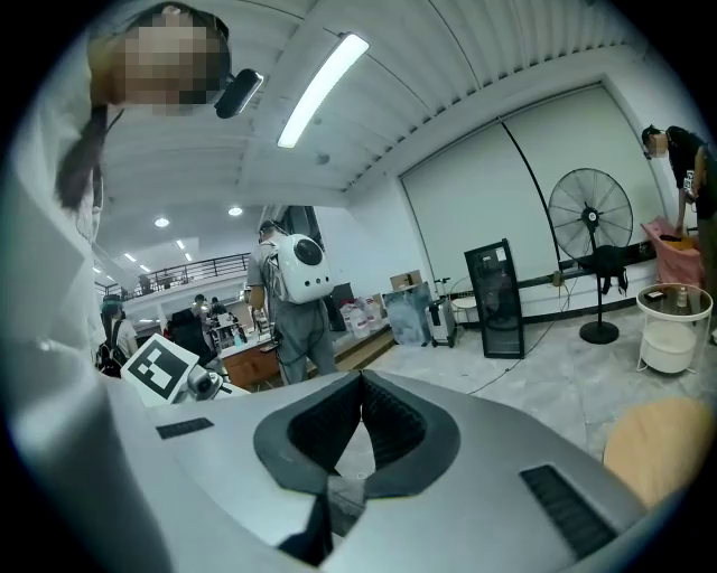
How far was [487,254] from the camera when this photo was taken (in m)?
1.25

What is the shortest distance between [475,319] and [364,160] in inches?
120.63

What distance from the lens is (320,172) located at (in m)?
2.45

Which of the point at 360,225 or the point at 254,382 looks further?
the point at 360,225

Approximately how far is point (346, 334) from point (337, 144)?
304.8 cm

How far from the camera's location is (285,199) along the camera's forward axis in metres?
2.38

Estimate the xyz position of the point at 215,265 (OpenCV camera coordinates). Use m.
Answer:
(-5.821, -0.902, 5.396)

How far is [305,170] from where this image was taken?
7.419 feet

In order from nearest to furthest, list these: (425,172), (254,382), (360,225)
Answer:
(254,382)
(425,172)
(360,225)

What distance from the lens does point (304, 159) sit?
201.6 cm

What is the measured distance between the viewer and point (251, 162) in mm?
1498

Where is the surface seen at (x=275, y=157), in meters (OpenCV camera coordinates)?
(-1.168, -1.756, 1.758)

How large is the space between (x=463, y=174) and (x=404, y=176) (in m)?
1.00

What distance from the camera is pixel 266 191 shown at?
217.1 cm

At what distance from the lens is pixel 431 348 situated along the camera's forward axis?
2064mm

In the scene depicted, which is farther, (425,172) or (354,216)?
(354,216)

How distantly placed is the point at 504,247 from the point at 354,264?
2.87 m
